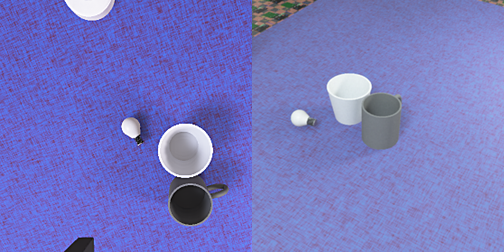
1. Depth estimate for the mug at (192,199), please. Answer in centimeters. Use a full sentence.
Measured from the camera, the mug at (192,199) is 45.6 centimeters away.
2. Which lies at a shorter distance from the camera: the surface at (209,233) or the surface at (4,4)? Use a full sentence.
Comparing the surface at (209,233) with the surface at (4,4), the nearer to the camera is the surface at (209,233).
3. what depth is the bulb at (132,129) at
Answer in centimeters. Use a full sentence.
The range from the camera to the bulb at (132,129) is 44.9 centimeters.
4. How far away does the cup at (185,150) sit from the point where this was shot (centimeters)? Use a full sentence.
The estimated depth of the cup at (185,150) from the camera is 45.7 centimeters.
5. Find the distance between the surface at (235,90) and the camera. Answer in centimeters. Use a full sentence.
Measured from the camera, the surface at (235,90) is 43.9 centimeters away.
